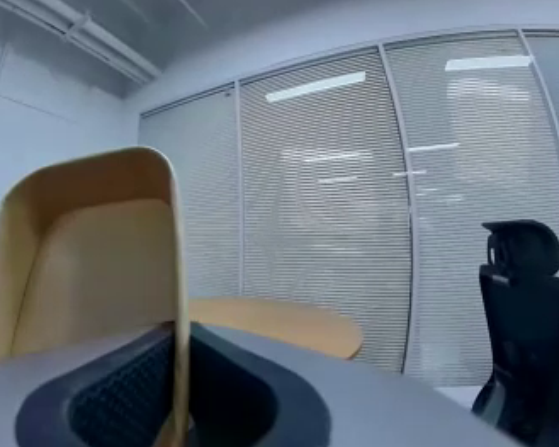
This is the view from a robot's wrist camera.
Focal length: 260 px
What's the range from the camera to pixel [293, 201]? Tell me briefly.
Maybe 5.8 ft.
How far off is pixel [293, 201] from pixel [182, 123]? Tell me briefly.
Approximately 4.0 ft.
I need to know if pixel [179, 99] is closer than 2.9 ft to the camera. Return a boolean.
False
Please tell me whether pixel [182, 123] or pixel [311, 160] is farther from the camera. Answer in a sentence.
That's pixel [182, 123].
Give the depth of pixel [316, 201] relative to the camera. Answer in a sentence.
The depth is 5.7 ft.
